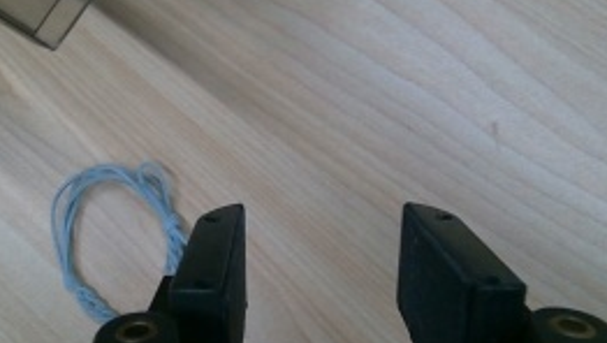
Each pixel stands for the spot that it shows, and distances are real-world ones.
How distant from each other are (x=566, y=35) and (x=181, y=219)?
153 millimetres

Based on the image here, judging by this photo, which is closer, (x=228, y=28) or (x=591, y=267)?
(x=591, y=267)

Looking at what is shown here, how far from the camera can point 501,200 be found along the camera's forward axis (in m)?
0.177

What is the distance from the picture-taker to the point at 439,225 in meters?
0.091

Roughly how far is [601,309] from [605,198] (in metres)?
0.038

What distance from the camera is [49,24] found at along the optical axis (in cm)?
12.2

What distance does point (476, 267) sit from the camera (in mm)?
76

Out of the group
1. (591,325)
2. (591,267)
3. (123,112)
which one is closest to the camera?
(591,325)

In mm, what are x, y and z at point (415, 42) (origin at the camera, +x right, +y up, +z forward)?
(41, 46, 189)

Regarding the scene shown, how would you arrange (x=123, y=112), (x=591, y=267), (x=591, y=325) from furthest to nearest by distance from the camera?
(x=123, y=112) → (x=591, y=267) → (x=591, y=325)

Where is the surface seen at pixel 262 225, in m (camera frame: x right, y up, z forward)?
(-0.015, -0.020, 0.181)

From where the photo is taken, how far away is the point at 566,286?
6.72 inches

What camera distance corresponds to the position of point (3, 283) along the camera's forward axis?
0.184m

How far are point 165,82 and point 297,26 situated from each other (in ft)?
0.178

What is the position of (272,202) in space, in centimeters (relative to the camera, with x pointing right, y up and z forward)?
(-1.2, -1.2, 18.3)

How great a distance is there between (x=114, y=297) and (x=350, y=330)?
0.087 m

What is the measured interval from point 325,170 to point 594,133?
93 mm

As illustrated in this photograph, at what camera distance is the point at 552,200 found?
0.176 meters

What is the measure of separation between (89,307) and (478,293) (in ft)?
0.507

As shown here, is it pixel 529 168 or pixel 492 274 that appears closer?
pixel 492 274

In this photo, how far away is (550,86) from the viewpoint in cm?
18.3

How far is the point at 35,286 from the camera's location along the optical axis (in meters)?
0.183
